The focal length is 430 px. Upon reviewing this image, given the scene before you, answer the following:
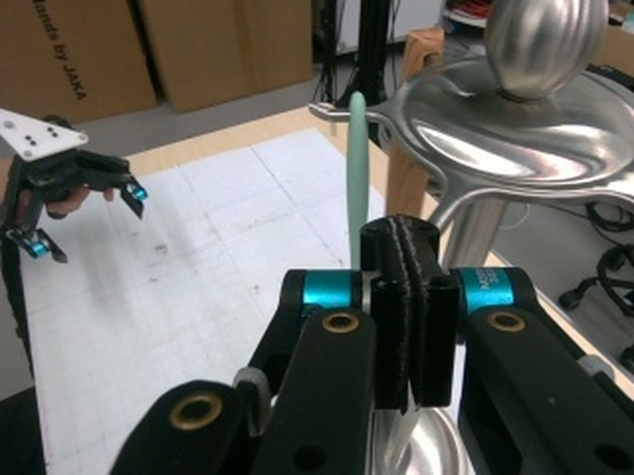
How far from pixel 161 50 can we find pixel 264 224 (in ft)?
4.936

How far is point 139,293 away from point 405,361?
54.9 centimetres

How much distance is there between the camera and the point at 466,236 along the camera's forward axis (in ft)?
0.596

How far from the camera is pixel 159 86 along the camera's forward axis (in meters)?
2.160

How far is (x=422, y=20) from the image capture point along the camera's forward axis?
97.39 inches

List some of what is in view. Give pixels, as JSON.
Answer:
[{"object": "hanging teal handle", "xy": [357, 169]}]

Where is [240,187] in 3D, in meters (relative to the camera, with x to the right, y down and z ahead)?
(-0.122, -0.082, 0.711)

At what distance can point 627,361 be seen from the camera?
1.124 metres

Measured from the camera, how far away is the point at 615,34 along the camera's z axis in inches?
83.01

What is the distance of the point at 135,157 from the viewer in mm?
791

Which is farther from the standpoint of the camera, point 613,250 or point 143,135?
point 143,135

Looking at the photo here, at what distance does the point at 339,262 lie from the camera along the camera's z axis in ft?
1.963

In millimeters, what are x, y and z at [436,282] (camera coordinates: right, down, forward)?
(22, 8, 79)

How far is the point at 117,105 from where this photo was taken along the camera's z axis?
2028 mm

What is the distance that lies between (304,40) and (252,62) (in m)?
0.285

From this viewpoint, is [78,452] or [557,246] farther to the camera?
[557,246]

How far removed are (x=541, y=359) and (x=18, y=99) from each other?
7.307 feet

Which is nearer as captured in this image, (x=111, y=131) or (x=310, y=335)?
(x=310, y=335)
